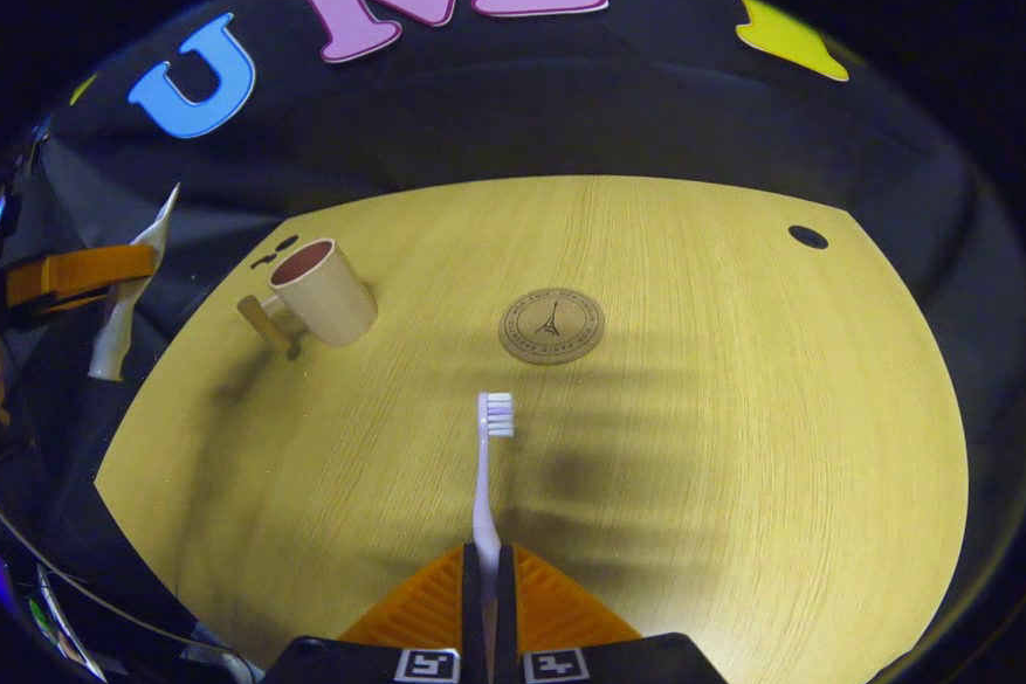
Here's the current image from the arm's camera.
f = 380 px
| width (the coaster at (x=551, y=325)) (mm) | 92 |
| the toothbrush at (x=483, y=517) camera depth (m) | 0.149 |
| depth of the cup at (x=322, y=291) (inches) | 12.9 |
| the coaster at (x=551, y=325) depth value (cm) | 32.1 |
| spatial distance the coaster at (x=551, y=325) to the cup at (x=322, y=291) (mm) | 216 |
